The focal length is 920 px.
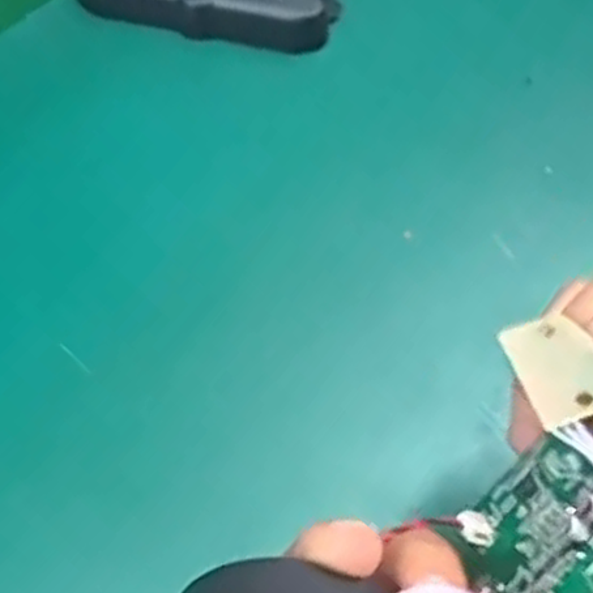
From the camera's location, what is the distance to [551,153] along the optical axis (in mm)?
605

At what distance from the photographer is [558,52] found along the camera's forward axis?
0.587m

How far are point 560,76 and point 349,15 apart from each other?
14.1 cm

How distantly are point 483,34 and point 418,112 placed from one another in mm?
63

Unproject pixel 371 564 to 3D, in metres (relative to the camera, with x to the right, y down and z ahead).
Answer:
(0.013, 0.047, 0.162)

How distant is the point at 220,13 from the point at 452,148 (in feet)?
0.841

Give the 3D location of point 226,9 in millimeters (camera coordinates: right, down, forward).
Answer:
(-29, -118, 385)

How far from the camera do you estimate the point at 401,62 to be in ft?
1.946

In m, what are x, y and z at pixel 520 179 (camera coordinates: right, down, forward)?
(0.147, -0.076, 0.607)

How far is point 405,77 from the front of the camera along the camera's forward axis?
598 mm

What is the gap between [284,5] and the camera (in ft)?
1.251

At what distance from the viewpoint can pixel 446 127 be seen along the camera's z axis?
60.5cm

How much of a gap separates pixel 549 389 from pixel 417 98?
461mm

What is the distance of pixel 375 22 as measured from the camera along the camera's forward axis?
581mm

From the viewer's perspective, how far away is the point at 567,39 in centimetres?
58.3

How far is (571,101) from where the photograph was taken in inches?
23.48

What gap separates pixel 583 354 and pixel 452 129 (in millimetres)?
452

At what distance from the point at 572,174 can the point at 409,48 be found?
0.134m
